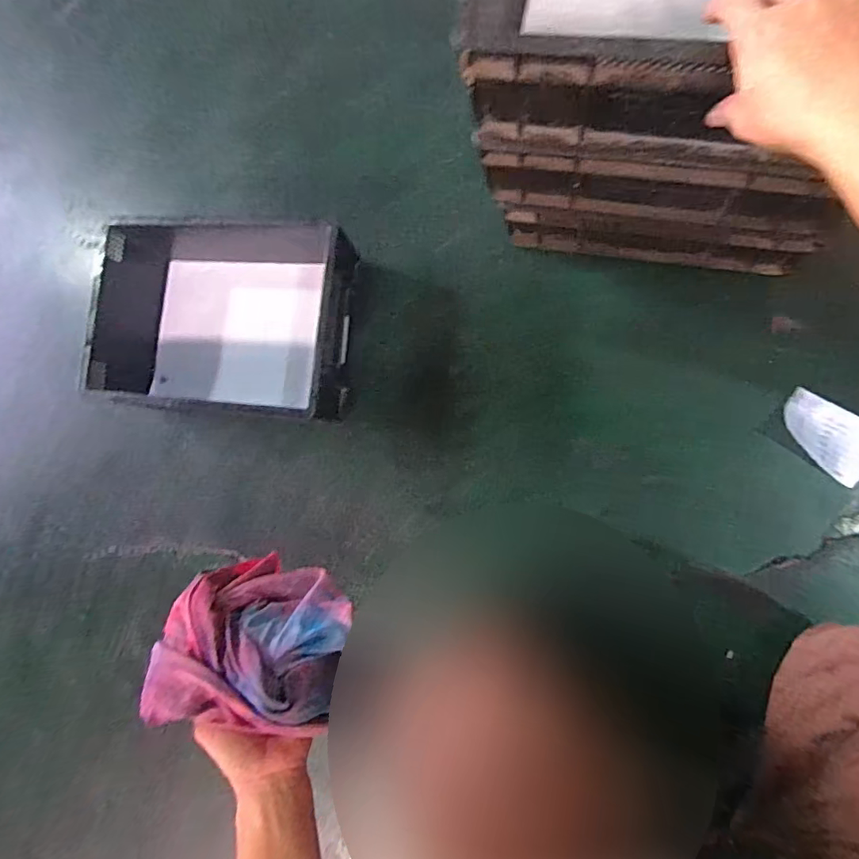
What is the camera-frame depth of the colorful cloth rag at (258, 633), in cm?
41.6
